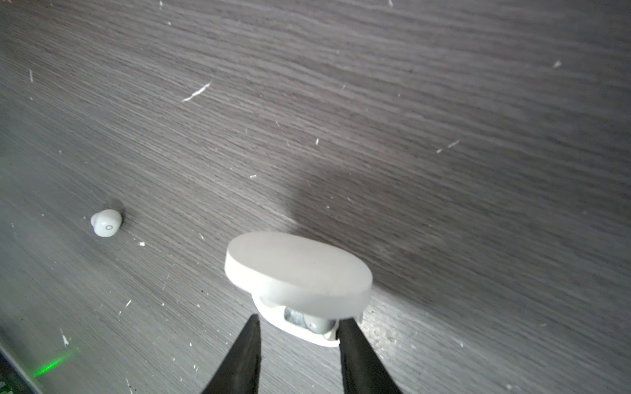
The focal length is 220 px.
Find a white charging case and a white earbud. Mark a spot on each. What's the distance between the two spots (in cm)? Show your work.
White charging case: pixel (307, 282), depth ≈ 7.1 cm
White earbud: pixel (106, 220), depth ≈ 16.5 cm
Offset in the image plane ≈ 14.9 cm
Depth offset = 16.5 - 7.1 = 9.4 cm
Straight-line distance = √(offset in the image plane² + depth offset²) = √(14.9² + 9.4²) = 17.6 cm
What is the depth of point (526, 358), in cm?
9.5
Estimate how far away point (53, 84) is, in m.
0.185
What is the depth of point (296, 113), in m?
0.117
